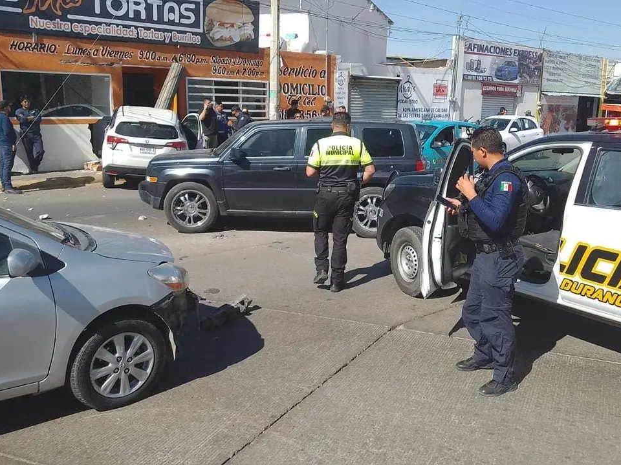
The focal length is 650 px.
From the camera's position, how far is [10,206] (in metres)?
11.7

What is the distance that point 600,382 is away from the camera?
4.44m

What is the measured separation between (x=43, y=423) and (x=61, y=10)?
543 inches

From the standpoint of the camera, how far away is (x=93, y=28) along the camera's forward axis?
1611 cm

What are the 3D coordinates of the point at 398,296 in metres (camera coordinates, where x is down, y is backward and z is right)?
(0.65, -6.51, 0.88)

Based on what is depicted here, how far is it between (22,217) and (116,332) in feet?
3.21

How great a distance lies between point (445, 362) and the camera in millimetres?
4807

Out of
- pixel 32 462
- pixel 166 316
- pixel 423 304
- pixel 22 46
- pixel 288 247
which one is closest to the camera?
pixel 32 462

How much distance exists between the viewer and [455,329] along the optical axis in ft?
18.1

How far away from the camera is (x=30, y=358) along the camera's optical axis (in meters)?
3.74

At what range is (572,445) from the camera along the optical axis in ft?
11.8

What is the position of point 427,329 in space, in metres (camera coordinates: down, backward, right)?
(0.83, -5.54, 1.01)

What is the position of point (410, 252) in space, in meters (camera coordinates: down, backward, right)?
(0.20, -6.49, 1.01)

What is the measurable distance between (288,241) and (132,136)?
18.2ft

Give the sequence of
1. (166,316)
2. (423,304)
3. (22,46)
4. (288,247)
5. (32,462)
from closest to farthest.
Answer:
(32,462) < (166,316) < (423,304) < (288,247) < (22,46)

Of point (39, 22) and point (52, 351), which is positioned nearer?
point (52, 351)

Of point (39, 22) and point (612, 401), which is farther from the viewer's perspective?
point (39, 22)

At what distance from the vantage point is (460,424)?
3856 millimetres

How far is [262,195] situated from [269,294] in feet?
9.80

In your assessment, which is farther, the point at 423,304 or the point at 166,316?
the point at 423,304

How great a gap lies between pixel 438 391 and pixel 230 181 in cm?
567

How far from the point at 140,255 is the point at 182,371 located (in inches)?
36.8

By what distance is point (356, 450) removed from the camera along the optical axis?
359cm
